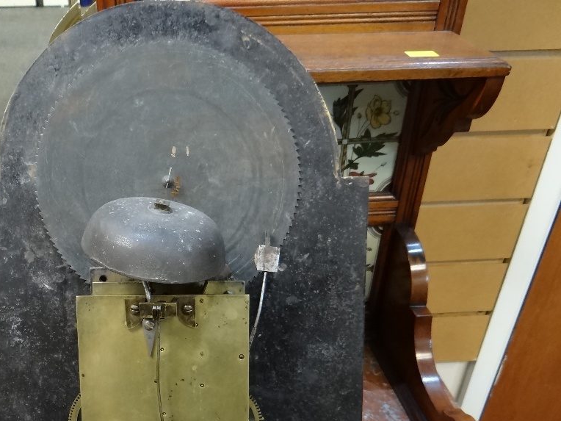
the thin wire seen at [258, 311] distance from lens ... 63.3cm.
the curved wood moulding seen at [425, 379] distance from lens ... 73.1cm.
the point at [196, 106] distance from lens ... 61.5cm.
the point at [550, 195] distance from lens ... 84.0cm.
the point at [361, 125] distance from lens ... 74.7cm.
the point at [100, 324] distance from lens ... 58.0cm.
